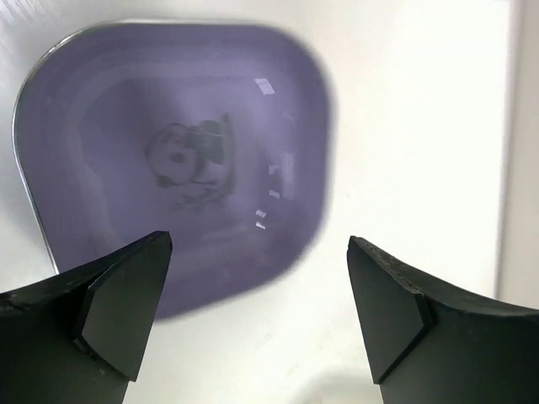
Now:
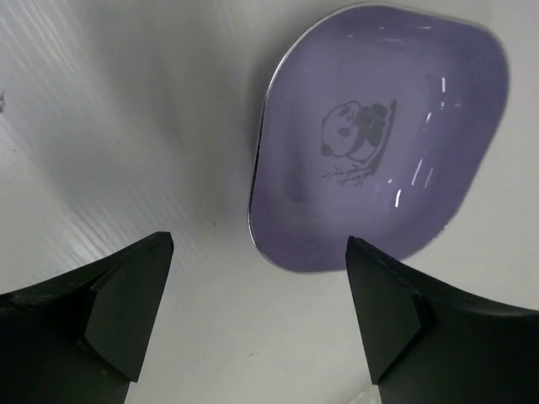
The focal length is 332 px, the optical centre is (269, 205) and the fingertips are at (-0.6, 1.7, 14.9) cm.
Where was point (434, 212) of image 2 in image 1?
[304, 220]
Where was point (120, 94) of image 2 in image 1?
out of view
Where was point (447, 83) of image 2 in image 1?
[273, 86]
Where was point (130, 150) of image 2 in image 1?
out of view
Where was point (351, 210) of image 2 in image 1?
[219, 236]
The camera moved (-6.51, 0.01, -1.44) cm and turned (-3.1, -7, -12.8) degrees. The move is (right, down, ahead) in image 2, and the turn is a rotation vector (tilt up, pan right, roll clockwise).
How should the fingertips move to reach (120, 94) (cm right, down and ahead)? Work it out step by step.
Match in image 1: out of view, so can't triangulate
Depth: about 15.3 cm
Right of the camera: about -7.0 cm
Down from the camera: about -5.2 cm
Offset = (right, down, depth) - fingertips = (-7.0, -5.2, 15.3) - (-0.6, 1.7, 14.9) = (-6.4, -6.9, 0.4) cm
Would the fingertips close on that exact spot? no
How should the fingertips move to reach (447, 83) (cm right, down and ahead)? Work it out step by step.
Match in image 1: (273, 86)
Lens distortion: small
Without the rotation = (273, 86) rotated by (3.1, 7, 12.8) degrees = (343, 72)
Parallax in x = 343 - 447 = -104 px
Pixels from centre = 343 - 269 = 74 px
Depth = (focal length * move right - pixels from centre * move ahead) / parallax = (332 * (-6.51) - 74 * (-1.44)) / (-104) = (-2161.32 - (-106.56)) / (-104) = -2054.76 / (-104) = 19.8 cm
Right of the camera: about 10.8 cm
Down from the camera: about -7.3 cm
Offset = (right, down, depth) - fingertips = (10.8, -7.3, 19.8) - (-0.6, 1.7, 14.9) = (11.4, -9.0, 4.9) cm
Would the fingertips close on that exact spot? no
